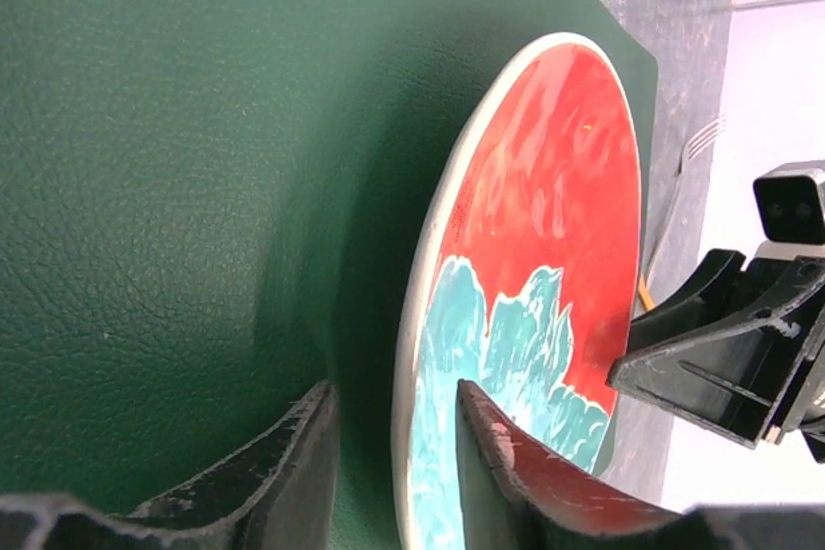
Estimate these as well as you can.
1. Should the TCP slide left or right to align with the plate at column 517, row 310?
right
2. Along the approach axis only, how far from the fingertips to the plate at column 517, row 310, in centimetres?
6.4
